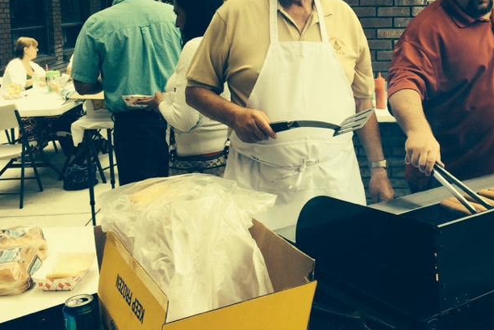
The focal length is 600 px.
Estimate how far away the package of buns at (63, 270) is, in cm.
174.2
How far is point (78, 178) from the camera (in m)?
5.895
